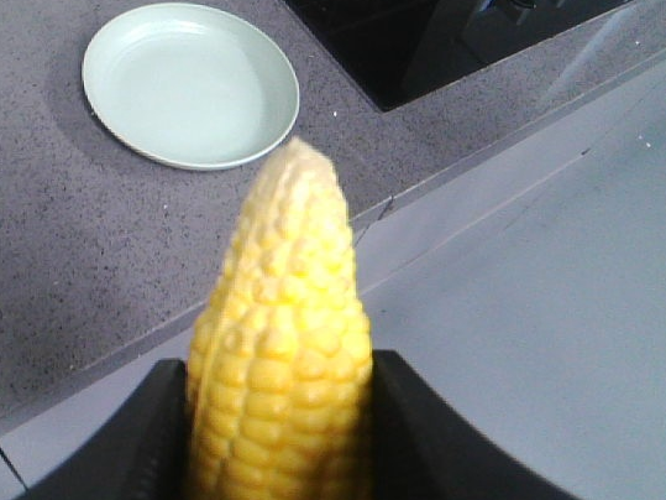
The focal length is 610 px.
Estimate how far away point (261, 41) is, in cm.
59.6
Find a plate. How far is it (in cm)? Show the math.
Location: (185, 82)
Opposite edges: (87, 51), (294, 121)
Size in the image = √((294 - 87)² + (121 - 51)²) = 219 px
Actual size ≈ 19.2 cm
Distance = focal length · actual size / size in the image = 610 · 19.2 / 219 = 53.5 cm
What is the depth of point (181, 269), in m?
0.48
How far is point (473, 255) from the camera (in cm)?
162.1
